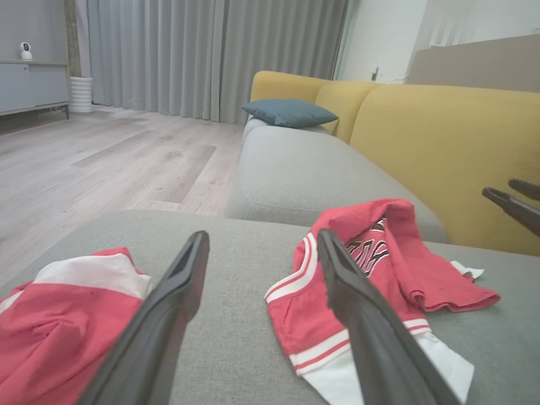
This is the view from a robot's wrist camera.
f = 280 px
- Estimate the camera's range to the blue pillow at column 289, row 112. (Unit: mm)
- 1705 mm
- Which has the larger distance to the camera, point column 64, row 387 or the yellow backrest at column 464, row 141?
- The yellow backrest at column 464, row 141
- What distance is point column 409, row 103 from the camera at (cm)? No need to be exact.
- 109 cm
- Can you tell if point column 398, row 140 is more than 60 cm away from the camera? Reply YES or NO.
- YES
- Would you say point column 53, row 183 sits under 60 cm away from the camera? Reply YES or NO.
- NO
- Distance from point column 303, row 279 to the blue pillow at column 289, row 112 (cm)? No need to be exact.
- 154 cm
